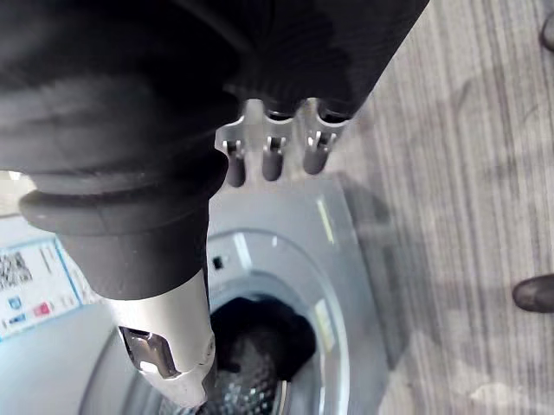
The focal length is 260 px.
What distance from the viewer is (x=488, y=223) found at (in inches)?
20.12

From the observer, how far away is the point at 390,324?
0.691m

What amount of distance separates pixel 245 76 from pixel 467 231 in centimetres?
62.7

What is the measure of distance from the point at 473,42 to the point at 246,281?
57.3 centimetres

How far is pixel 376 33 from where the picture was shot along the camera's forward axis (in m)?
0.068

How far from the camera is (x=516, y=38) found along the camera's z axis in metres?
0.424

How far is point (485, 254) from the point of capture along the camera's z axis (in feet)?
1.725

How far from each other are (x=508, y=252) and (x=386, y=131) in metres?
0.339

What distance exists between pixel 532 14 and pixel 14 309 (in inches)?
31.35

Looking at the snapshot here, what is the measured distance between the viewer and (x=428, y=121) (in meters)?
0.531

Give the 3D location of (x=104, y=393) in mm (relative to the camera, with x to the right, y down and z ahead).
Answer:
(-151, 161, 238)

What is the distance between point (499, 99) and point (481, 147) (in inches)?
3.29

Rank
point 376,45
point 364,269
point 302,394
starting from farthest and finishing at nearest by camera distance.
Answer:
1. point 364,269
2. point 302,394
3. point 376,45

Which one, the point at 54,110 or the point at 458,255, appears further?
the point at 458,255

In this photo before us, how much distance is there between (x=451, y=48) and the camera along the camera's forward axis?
18.96 inches

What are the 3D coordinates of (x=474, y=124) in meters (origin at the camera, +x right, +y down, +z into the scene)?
(0.383, -0.176, 0.488)

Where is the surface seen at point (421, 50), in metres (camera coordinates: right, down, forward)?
(0.296, -0.329, 0.511)

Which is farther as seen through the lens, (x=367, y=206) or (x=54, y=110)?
(x=367, y=206)

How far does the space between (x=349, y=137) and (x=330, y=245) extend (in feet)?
0.936

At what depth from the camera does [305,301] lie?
17.49 inches

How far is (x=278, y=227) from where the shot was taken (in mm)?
437

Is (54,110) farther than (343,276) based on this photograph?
No

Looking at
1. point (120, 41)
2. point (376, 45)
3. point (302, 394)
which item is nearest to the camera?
point (120, 41)
